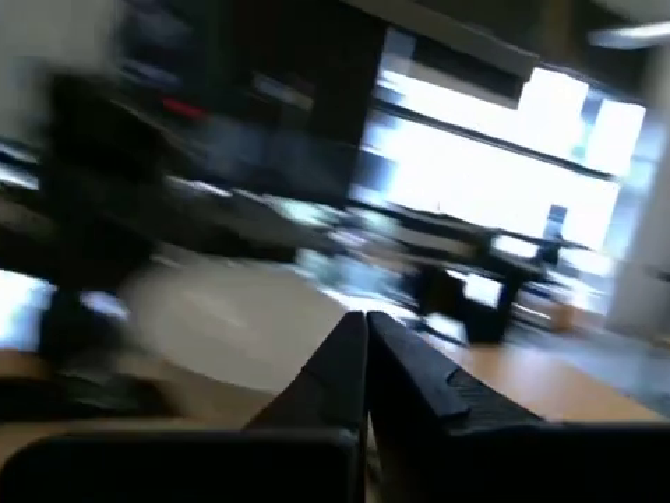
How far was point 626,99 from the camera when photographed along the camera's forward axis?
157.80 inches

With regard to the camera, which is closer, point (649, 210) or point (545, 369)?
point (545, 369)

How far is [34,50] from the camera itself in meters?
2.18

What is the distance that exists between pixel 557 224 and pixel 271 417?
4.47 m

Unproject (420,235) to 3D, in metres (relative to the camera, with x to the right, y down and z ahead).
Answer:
(0.439, -0.082, 2.335)

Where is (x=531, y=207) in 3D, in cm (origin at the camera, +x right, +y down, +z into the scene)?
(173.9, -39.0, 405.2)

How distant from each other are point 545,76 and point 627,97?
0.84 meters

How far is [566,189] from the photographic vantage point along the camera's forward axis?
408.2cm

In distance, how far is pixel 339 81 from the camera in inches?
129.73

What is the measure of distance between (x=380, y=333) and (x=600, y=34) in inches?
185.08

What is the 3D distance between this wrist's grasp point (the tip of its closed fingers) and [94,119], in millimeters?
254

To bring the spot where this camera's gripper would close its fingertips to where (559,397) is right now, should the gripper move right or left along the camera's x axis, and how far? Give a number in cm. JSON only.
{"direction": "right", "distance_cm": 49.4}

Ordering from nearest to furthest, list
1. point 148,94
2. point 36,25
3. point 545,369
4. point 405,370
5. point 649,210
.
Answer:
point 405,370 < point 148,94 < point 545,369 < point 36,25 < point 649,210

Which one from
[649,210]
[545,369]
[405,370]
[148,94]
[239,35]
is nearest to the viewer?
[405,370]

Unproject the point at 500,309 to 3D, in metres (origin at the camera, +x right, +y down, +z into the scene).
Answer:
(0.492, 0.173, 1.358)

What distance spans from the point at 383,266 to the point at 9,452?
6.150 ft

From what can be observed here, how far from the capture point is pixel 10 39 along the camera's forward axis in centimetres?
213.3

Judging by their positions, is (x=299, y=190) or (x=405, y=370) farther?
(x=299, y=190)

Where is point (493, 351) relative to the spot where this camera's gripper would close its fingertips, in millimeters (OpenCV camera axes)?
(420, 251, 1122)

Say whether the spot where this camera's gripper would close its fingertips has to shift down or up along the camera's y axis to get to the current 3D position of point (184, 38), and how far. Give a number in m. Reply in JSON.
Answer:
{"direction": "up", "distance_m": 0.457}

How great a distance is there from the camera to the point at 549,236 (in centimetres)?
407.0

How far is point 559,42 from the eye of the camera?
3.75m

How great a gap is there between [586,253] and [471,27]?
7.349ft

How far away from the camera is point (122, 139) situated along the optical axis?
282mm

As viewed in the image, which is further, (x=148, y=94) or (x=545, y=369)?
(x=545, y=369)

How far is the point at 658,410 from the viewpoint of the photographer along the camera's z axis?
106.40 inches

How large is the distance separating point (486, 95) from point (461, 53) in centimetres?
40.1
